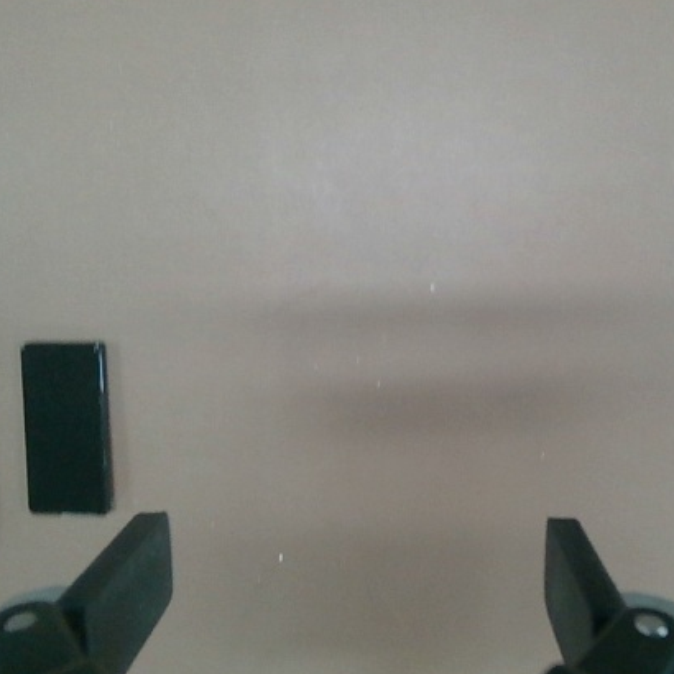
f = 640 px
Question: how long the slim black phone is?
Answer: 15.4 cm

Question: Edge to edge, how wide is the slim black phone?
Answer: 7.5 cm

